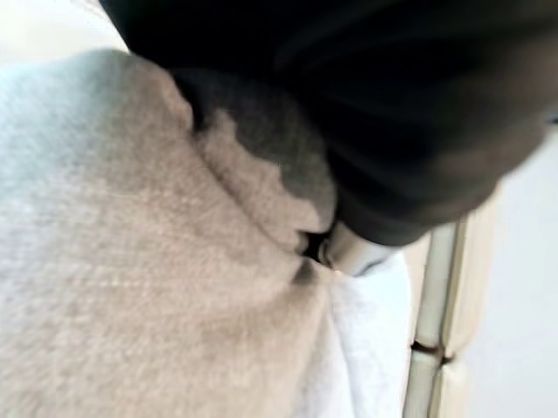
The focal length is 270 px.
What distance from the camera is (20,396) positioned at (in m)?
0.049

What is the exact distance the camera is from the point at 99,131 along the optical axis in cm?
6.0

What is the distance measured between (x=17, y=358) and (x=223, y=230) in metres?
0.046

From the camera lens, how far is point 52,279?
0.177ft

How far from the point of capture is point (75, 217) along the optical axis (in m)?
0.057

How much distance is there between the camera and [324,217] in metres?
0.073

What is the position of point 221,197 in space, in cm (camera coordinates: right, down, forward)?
(-1.6, -0.7, 6.9)

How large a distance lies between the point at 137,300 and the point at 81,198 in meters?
0.025

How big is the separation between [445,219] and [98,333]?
0.077 metres

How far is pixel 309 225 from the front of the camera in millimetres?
74

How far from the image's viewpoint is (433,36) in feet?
0.129

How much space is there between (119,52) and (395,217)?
0.072m

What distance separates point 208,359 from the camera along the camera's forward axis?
2.69 inches

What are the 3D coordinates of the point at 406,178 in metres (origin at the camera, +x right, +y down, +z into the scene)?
(0.024, -0.009, 0.053)

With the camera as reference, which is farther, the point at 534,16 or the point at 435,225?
the point at 435,225

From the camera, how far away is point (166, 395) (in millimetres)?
61

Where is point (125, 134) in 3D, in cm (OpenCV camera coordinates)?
(-3.6, -2.0, 6.2)

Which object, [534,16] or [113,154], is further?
[113,154]

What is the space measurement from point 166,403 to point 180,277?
0.028 metres
